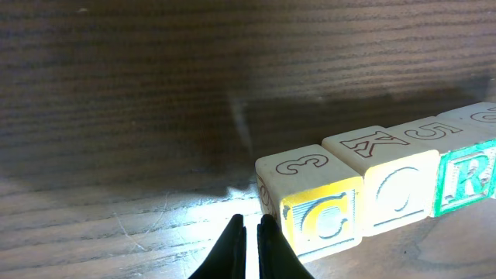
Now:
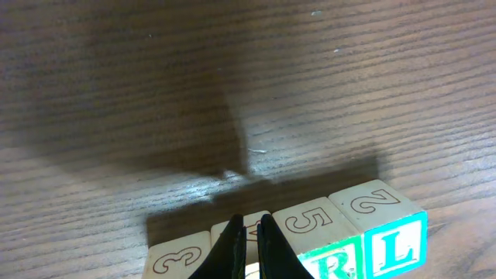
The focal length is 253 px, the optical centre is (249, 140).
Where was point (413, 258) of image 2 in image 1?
out of view
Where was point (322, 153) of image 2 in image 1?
[440, 64]
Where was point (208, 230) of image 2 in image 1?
[319, 144]
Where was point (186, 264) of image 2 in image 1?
[317, 166]
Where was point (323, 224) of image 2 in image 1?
[453, 132]
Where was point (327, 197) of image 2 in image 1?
[436, 116]
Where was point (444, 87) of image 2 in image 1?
out of view
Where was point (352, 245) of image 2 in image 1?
[495, 148]
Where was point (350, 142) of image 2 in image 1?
[468, 56]
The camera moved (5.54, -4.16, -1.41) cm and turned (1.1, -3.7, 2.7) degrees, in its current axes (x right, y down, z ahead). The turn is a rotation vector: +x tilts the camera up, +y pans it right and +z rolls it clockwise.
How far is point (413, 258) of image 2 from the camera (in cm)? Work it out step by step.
Match in image 1: out of view, so can't triangulate
Depth by eye ≈ 11.0 cm
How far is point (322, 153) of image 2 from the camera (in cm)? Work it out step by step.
Match in image 1: (440, 64)
Lens distortion: small
With the camera's turn undone = (440, 64) rotated by (-1.1, 3.7, -2.7) degrees = (462, 56)
Parallax in x = 462 - 322 = 140 px
Pixels from centre = 462 - 249 = 213 px
Depth = (focal length * move right - pixels from centre * move ahead) / parallax = (253 * 5.54 - 213 * (-1.41)) / 140 = (1401.62 - (-300.33)) / 140 = 1701.95 / 140 = 12.2 cm
